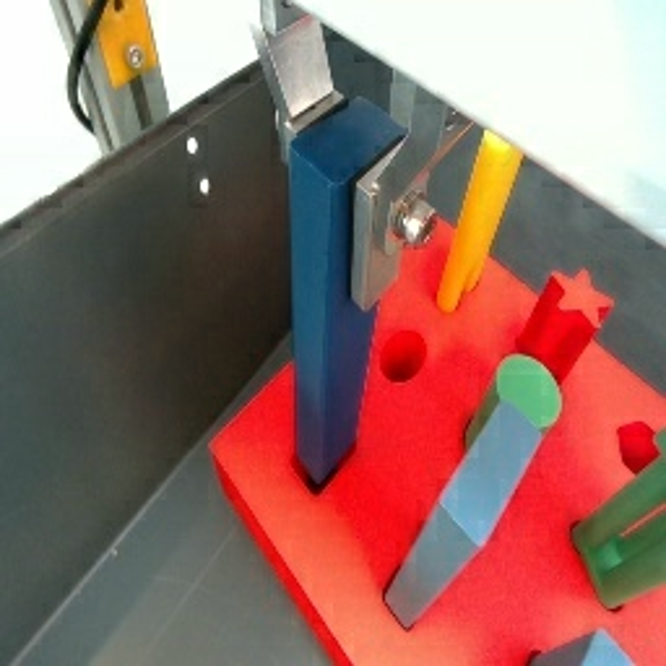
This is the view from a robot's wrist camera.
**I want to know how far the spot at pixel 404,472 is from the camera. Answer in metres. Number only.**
0.233

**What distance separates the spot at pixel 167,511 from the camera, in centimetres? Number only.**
26.3

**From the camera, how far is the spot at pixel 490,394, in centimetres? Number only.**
20.9

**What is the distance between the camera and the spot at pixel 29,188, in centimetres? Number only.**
28.5

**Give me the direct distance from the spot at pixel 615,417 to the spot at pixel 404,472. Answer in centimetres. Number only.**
14.2

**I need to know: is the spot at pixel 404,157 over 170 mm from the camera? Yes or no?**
no

